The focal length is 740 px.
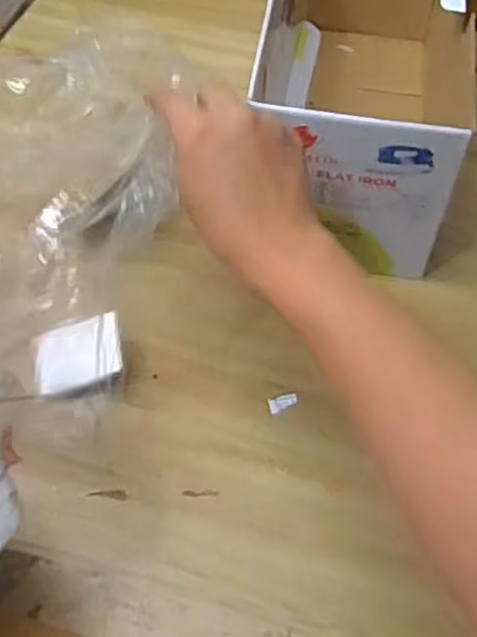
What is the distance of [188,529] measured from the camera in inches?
15.87

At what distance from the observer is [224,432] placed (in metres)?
0.433

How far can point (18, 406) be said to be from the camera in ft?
1.436

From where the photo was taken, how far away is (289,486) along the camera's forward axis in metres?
0.416

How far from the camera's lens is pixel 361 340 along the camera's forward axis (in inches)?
12.33

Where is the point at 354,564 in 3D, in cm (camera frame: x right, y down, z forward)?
(5.9, 12.4, 39.3)

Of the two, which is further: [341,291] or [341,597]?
[341,597]

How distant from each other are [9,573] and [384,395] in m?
0.216

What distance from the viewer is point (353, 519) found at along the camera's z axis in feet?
1.325

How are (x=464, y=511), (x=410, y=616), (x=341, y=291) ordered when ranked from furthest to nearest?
(x=410, y=616) > (x=341, y=291) > (x=464, y=511)

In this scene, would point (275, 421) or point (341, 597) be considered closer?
point (341, 597)

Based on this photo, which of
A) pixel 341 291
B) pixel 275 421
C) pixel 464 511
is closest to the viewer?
pixel 464 511

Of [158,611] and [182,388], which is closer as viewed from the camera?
[158,611]

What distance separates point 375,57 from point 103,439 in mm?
402

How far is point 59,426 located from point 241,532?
118mm

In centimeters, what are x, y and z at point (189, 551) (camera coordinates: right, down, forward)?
(-2.5, 11.9, 39.7)

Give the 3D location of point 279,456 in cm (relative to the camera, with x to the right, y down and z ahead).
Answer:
(2.3, 7.6, 42.5)

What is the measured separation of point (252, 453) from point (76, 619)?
0.121 metres

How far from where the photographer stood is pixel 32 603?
0.381 m

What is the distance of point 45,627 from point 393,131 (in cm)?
30.8

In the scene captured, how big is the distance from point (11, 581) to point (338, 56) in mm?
474

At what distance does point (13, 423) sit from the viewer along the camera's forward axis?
1.422 feet

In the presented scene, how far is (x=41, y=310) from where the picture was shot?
455 mm
